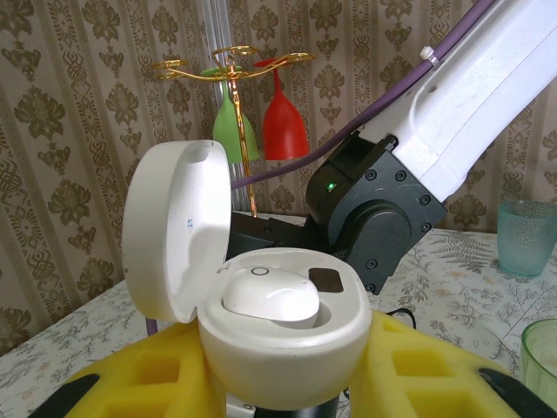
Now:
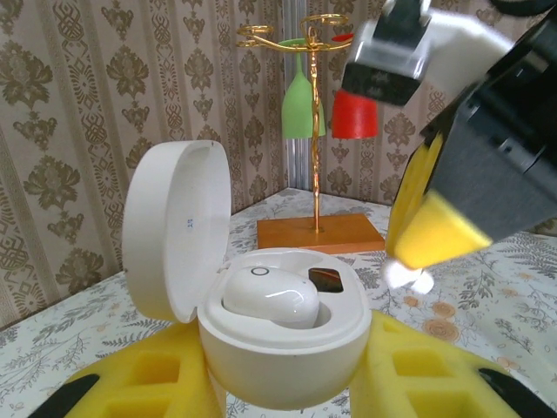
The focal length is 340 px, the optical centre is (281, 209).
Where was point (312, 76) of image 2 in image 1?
[235, 103]
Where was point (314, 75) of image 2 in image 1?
[237, 102]
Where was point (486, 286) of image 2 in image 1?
[421, 289]
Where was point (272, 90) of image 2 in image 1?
[205, 116]
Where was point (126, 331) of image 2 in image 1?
hidden
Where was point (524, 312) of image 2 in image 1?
[455, 310]
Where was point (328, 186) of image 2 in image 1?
[273, 205]
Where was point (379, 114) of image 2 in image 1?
[310, 131]
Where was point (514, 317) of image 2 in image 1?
[447, 317]
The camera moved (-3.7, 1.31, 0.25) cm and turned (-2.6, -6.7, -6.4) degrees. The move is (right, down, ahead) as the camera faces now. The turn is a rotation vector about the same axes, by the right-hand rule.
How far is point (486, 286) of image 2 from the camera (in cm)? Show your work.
Same point in image 1: (421, 289)
Lens distortion: small
Corrected for the turn = (421, 289) rotated by (2.6, 6.7, 6.4) degrees = (458, 295)
Shift in x = 458 - 486 = -28 px
Pixels from centre = 458 - 281 = 177 px
Depth = (focal length × move right - pixels from centre × move ahead) / shift = (340 × (-3.7) - 177 × 0.25) / (-28) = (-1258 - 44.25) / (-28) = -1302.25 / (-28) = 46.5 cm
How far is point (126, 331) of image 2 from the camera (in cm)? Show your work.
Same point in image 1: hidden, so can't triangulate
Depth ≈ 41.0 cm
